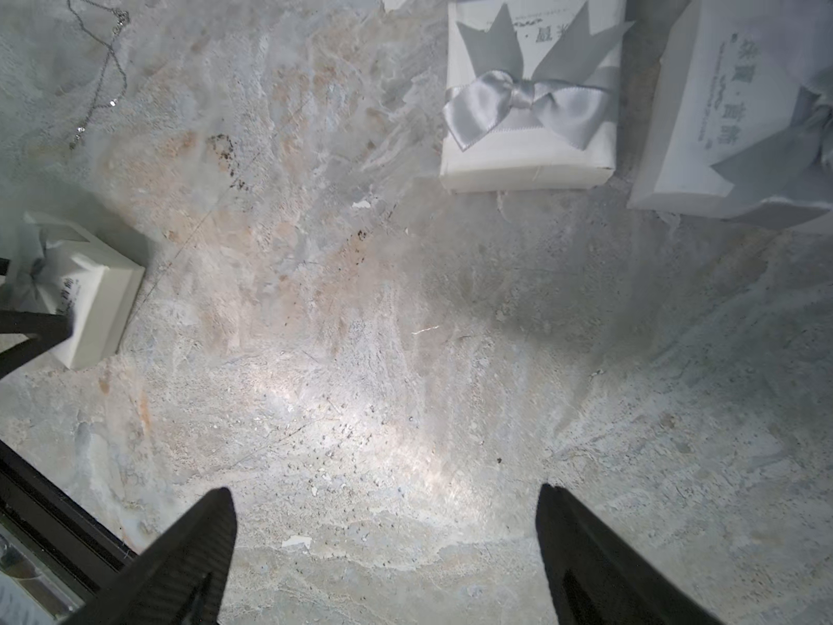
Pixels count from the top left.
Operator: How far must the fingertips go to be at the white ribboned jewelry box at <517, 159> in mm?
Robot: 140
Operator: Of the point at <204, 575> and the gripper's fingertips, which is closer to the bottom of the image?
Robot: the point at <204, 575>
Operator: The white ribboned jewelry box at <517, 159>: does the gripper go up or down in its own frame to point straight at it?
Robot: up
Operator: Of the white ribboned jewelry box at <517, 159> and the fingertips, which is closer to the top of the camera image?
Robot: the white ribboned jewelry box at <517, 159>
